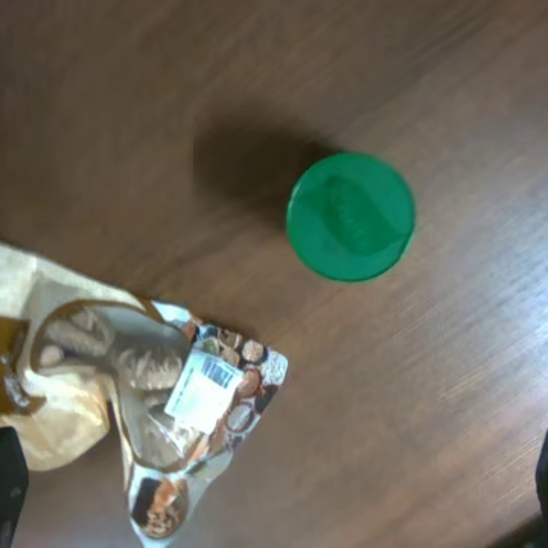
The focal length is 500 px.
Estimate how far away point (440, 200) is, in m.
0.33
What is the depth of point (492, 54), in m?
0.31
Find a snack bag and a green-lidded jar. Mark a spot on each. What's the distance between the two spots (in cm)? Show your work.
Snack bag: at (69, 349), depth ≈ 31.6 cm
Green-lidded jar: at (349, 206), depth ≈ 24.8 cm
Offset across the image ≈ 19.0 cm
Depth offset = 31.6 − 24.8 = 6.8 cm
Distance = √(offset across the image² + depth offset²) = √(19.0² + 6.8²) = 20.2 cm
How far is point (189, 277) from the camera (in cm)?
34.5
